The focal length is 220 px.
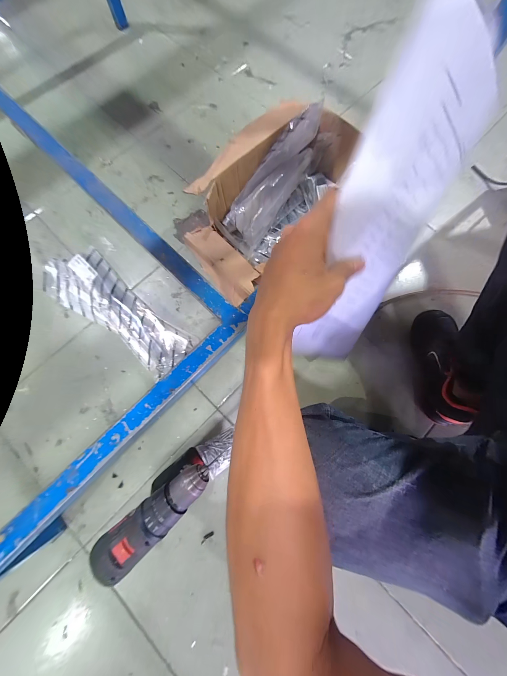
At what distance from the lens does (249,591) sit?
0.427 ft

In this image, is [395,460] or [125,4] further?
[125,4]

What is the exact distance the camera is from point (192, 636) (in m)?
0.427

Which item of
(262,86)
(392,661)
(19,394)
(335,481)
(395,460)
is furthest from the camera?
(262,86)

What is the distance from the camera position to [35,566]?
1.507 feet

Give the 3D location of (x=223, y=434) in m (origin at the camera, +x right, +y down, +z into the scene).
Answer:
(-0.070, 0.229, 0.518)

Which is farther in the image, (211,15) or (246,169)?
(211,15)

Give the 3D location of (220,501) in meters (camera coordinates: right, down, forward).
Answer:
(-0.076, 0.369, 0.494)

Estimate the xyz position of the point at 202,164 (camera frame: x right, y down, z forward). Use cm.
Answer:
(-15.8, -54.5, 68.5)

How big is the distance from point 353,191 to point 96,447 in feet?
1.557

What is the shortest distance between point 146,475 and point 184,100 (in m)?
1.126

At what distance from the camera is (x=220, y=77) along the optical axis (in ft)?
2.492

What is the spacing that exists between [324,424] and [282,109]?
0.749 meters

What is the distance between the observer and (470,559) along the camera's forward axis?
18.9 cm

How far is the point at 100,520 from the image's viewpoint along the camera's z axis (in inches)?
18.64

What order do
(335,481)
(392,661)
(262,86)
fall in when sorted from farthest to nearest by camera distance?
(262,86) → (392,661) → (335,481)

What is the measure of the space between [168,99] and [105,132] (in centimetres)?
23.5

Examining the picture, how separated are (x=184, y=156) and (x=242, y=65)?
424mm

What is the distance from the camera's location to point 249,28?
789 mm

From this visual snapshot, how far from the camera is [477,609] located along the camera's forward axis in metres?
0.187

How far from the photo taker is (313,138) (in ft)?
1.812

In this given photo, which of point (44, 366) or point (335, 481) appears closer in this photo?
point (335, 481)

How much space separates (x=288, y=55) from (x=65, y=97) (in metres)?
0.781
